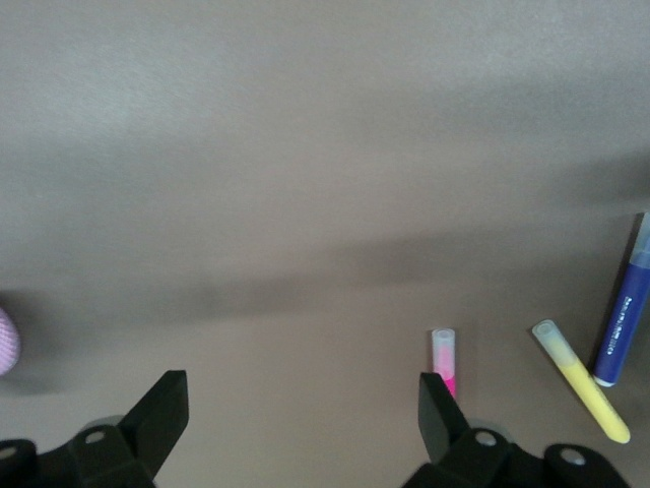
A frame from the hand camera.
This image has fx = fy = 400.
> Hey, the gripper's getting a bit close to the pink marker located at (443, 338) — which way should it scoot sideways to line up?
right
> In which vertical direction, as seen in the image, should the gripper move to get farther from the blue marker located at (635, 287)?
down
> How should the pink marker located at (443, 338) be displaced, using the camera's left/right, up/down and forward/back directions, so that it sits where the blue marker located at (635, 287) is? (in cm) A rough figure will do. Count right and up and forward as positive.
12, 4, -2
